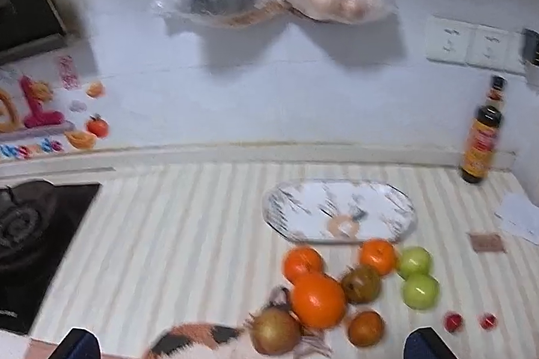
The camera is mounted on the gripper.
For an arm entering from the left edge of the camera's view, which of the sauce bottle at [480, 146] or the brown fruit at [367, 328] is first in line? The brown fruit.
Would moving the gripper rightward in the image take it from the sauce bottle at [480, 146] toward the brown fruit at [367, 328]? No.
